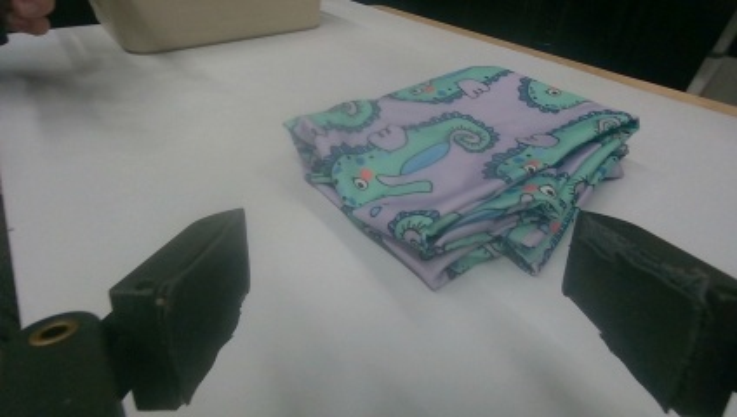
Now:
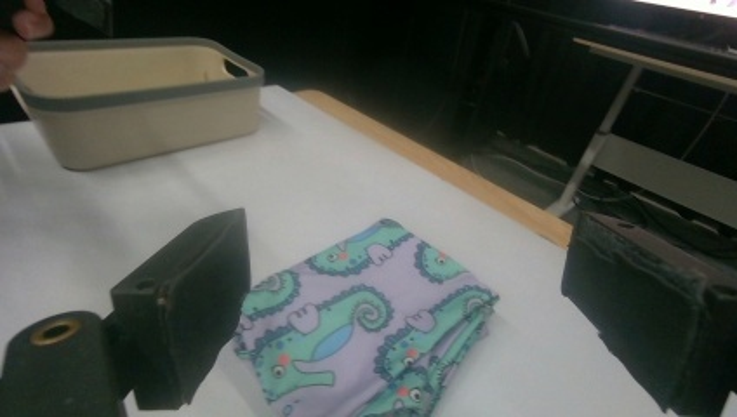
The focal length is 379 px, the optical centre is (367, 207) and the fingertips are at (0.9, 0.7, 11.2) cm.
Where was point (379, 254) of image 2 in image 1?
[473, 88]
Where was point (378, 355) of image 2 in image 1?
[486, 168]
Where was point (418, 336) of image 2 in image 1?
[537, 151]
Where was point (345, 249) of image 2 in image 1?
[430, 84]
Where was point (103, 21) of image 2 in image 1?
out of view
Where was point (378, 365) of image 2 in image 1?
[488, 174]
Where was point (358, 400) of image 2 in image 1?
[470, 196]
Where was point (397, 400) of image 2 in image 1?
[524, 194]
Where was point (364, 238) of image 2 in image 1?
[452, 75]
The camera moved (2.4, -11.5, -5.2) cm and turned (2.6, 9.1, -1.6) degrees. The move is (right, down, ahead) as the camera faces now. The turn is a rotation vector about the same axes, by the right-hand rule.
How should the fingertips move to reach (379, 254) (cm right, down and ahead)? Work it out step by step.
In image 1: (473, 88)
Lens distortion: small
With the camera's turn undone = (473, 88) rotated by (-2.6, -9.1, 1.6) degrees = (412, 112)
Disparity in y = 112 - 254 = -142 px
Pixels from centre = 112 - 207 = -95 px
Depth = (focal length * move down - pixels from centre * move ahead) / disparity = (379 * (-11.5) - (-95) * (-5.2)) / (-142) = (-4358.5 - 494) / (-142) = -4852.5 / (-142) = 34.2 cm
Right of the camera = (x - centre x) * depth / focal length = (379 - 367) * 34.2 / 379 = 1.1 cm
Down from the camera = (y - centre y) * depth / focal length = (254 - 207) * 34.2 / 379 = 4.2 cm
From the fingertips = (right, down, depth) - fingertips = (1.1, 4.2, 34.2) - (0.9, 0.7, 11.2) = (0.2, 3.5, 23.0) cm
Would closing now pinch that exact spot? no
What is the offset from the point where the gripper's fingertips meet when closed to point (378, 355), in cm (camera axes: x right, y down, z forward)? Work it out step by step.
In image 1: (486, 168)
Lens distortion: small
With the camera's turn undone = (486, 168) rotated by (-2.6, -9.1, 1.6) degrees = (423, 189)
Disparity in y = 189 - 355 = -166 px
Pixels from centre = 189 - 207 = -18 px
Depth = (focal length * move down - pixels from centre * move ahead) / disparity = (379 * (-11.5) - (-18) * (-5.2)) / (-166) = (-4358.5 - 93.6) / (-166) = -4452.1 / (-166) = 26.8 cm
Right of the camera = (x - centre x) * depth / focal length = (378 - 367) * 26.8 / 379 = 0.8 cm
Down from the camera = (y - centre y) * depth / focal length = (355 - 207) * 26.8 / 379 = 10.5 cm
From the fingertips = (right, down, depth) - fingertips = (0.8, 10.5, 26.8) - (0.9, 0.7, 11.2) = (-0.1, 9.8, 15.6) cm
Would closing now pinch that exact spot? no
